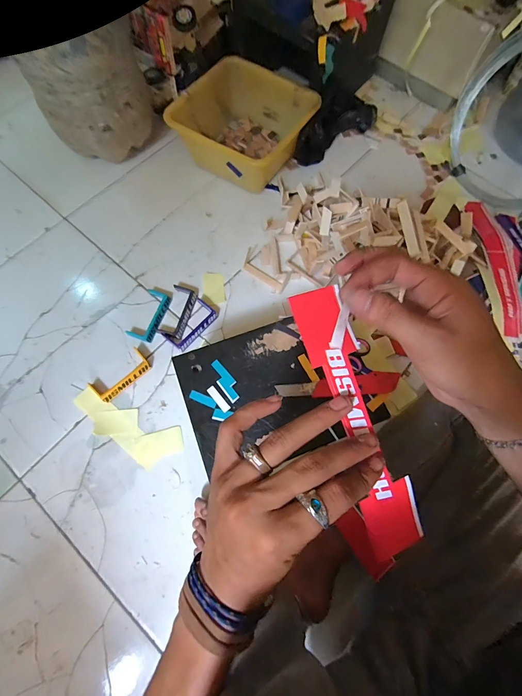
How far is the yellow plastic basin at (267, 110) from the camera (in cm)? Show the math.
Edge pixels: (181, 94), (291, 156)
Physical size ≈ 29.5 cm
Size in pixels = √((291 - 181)² + (156 - 94)²) = 126 px
Focal length ≈ 320 px
Depth = focal length · physical size / size in pixels = 320 · 29.5 / 126 = 74.9 cm
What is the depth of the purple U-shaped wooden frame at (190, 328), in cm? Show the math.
Edge pixels: (170, 343), (213, 307)
Physical size ≈ 11.4 cm
Size in pixels = √((213 - 170)² + (343 - 307)²) = 56 px
Depth = focal length · physical size / size in pixels = 320 · 11.4 / 56 = 65.1 cm
